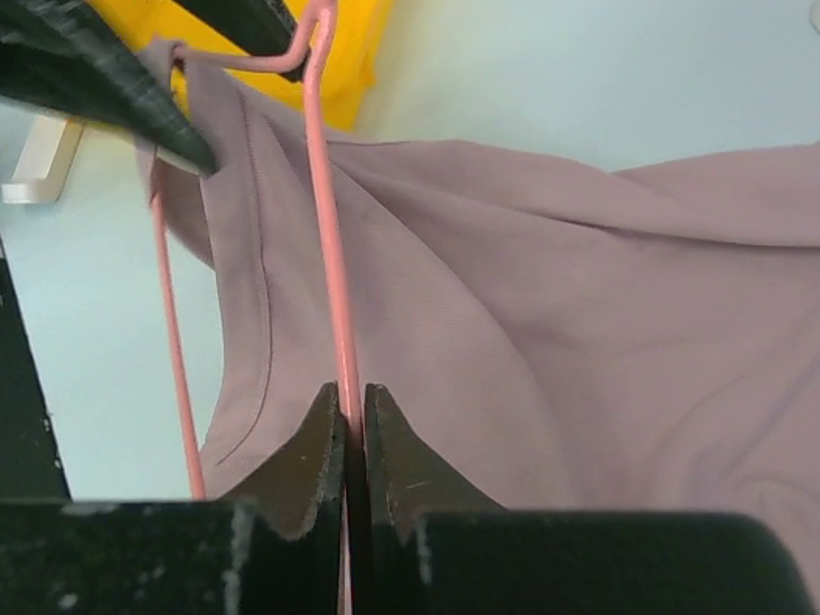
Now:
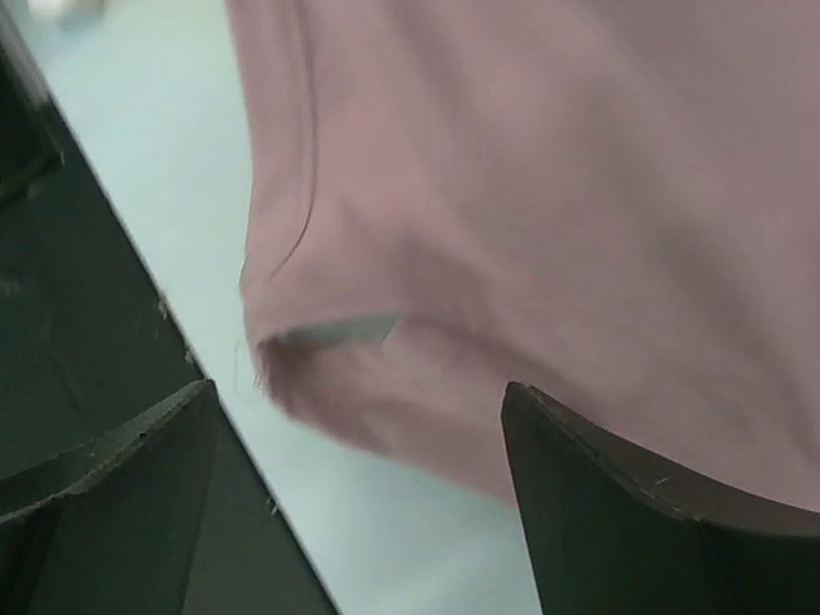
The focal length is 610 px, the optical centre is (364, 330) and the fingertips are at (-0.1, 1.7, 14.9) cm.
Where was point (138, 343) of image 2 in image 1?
[22, 448]
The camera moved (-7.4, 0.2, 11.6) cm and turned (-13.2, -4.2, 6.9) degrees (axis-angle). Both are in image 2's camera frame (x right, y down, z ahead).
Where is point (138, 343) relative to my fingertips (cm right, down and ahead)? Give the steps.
In image 1: (22, 448)
Lens distortion: too large to triangulate
Estimated depth ~ 28.1 cm
Right of the camera = (x - centre x) * depth / focal length = (138 - 364) * 28.1 / 610 = -10.4 cm
Down from the camera = (y - centre y) * depth / focal length = (343 - 330) * 28.1 / 610 = 0.6 cm
From the fingertips = (right, down, depth) - fingertips = (-10.4, 0.6, 28.1) - (-0.1, 1.7, 14.9) = (-10.3, -1.1, 13.2) cm
Between the fingers? no
